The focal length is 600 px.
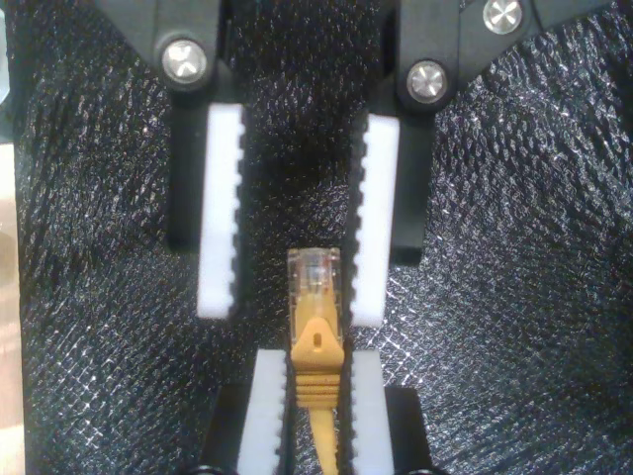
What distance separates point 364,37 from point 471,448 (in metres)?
0.322

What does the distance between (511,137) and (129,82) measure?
301mm

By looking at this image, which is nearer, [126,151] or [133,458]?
[133,458]

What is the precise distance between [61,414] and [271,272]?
190mm

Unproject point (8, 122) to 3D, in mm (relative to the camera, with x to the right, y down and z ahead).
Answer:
(-248, -89, 477)

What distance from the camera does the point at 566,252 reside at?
45.4 cm

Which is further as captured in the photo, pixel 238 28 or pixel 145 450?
pixel 238 28

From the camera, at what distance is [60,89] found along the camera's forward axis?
18.72 inches

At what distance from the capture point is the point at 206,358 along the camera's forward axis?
0.453 m

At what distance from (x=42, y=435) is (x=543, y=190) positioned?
16.66 inches

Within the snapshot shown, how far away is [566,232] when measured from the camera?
45.6cm

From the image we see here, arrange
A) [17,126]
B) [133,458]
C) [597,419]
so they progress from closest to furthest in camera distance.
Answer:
[133,458] → [597,419] → [17,126]

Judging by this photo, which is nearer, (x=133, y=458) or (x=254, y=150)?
(x=133, y=458)

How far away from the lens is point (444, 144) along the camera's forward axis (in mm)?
469

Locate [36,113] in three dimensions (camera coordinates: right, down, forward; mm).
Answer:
(-225, -96, 476)

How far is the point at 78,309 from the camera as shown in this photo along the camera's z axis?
462mm

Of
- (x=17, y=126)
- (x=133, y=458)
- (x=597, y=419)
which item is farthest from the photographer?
(x=17, y=126)

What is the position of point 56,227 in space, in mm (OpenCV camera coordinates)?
(-206, -7, 469)

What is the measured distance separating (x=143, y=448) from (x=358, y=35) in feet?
1.198

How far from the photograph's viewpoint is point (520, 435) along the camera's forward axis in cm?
43.8

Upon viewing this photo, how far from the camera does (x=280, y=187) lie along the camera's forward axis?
0.466 m

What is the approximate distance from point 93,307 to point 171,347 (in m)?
0.068

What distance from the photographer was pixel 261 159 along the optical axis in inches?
18.46
